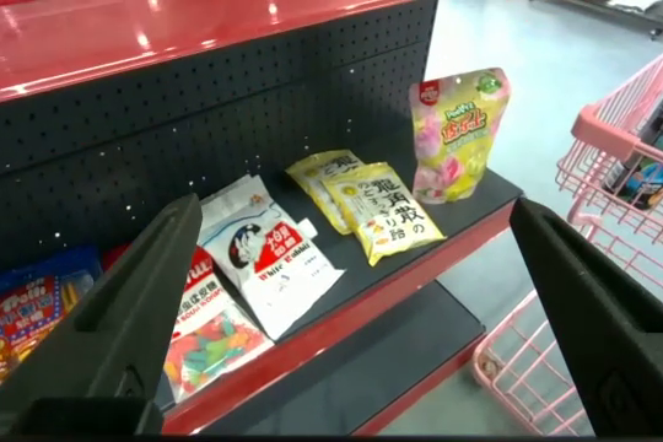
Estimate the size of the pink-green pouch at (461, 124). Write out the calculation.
Real size ≈ 19.4 cm
Endpoints: (459, 74), (464, 198)
Size in the image = sqrt((464 - 459)^2 + (198 - 74)^2) = 124 px
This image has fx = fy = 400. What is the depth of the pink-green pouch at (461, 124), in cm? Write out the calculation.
Depth = focal length * real size / size in the image = 400 * 19.4 / 124 = 62.6 cm
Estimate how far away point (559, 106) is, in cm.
189.3
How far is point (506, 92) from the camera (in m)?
0.593
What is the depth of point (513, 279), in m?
1.056
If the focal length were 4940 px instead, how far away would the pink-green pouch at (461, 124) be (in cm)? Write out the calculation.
Depth = focal length * real size / size in the image = 4940 * 19.4 / 124 = 772.9 cm
